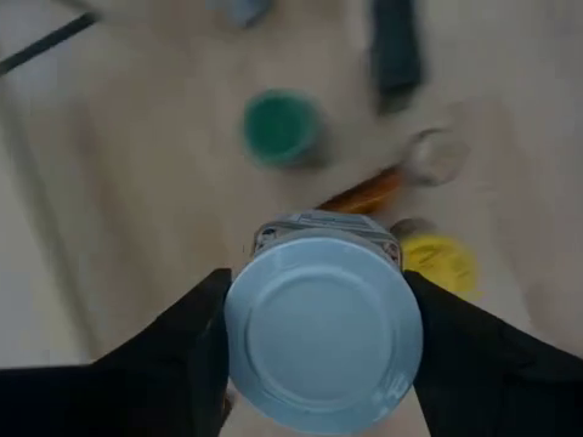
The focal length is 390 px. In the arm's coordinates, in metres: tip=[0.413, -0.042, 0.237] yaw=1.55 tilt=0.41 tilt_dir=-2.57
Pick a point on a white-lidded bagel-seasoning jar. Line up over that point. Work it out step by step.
White-lidded bagel-seasoning jar: pixel (323, 334)
Going straight down, the gripper lands at: (322, 290)
Gap right in the image ≈ 0.004 m
Gap up in the image ≈ -0.005 m
Image right, in the arm's axes = (cos(yaw), sin(yaw)) = (cos(1.55), sin(1.55)) = (0.021, 1.000)
Image up, in the arm's axes = (-sin(yaw), cos(yaw)) = (-1.000, 0.021)
Move = gap right · image right + gap up · image up = 0.004 · (0.021, 1.000) + (-0.005) · (-1.000, 0.021) = (0.005, 0.004) m
New position = tip + move = (0.413, -0.042) + (0.005, 0.004) = (0.418, -0.038) m
Length of the move = √(0.005² + 0.004²) = 0.006 m
Lined up before the move (within 0.02 m)? 0.006 < 0.02, so yes
